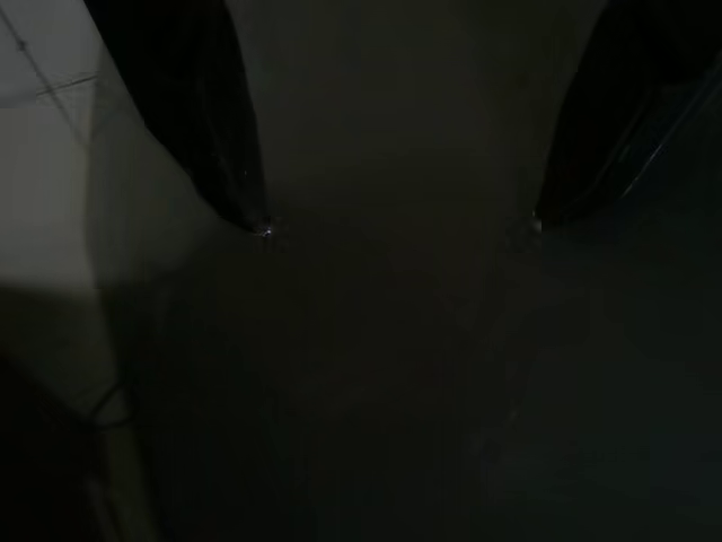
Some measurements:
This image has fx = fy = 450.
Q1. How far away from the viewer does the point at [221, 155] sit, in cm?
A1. 7.9 centimetres

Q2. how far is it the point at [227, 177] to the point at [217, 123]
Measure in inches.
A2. 0.5 inches

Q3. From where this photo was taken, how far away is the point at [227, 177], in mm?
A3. 85 millimetres

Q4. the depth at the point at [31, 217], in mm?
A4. 865 millimetres

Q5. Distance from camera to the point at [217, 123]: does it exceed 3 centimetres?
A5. yes

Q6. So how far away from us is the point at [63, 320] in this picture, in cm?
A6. 84.7 centimetres

